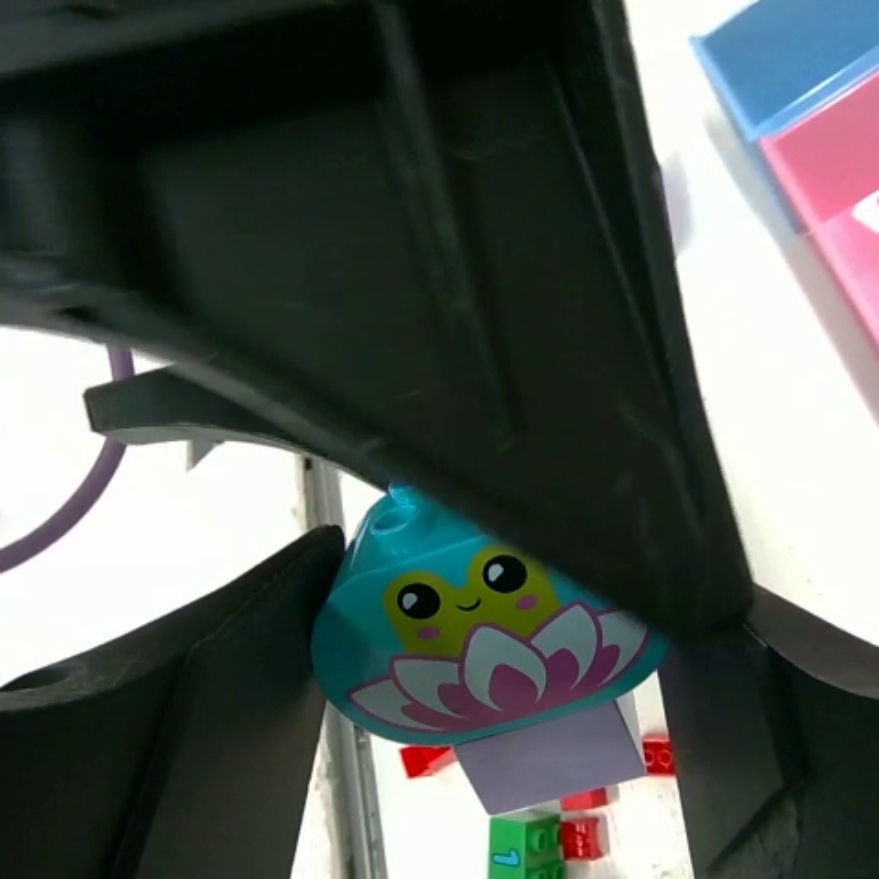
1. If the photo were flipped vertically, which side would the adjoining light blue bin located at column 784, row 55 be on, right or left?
Right.
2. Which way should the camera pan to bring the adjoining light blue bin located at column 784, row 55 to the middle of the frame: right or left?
Right.
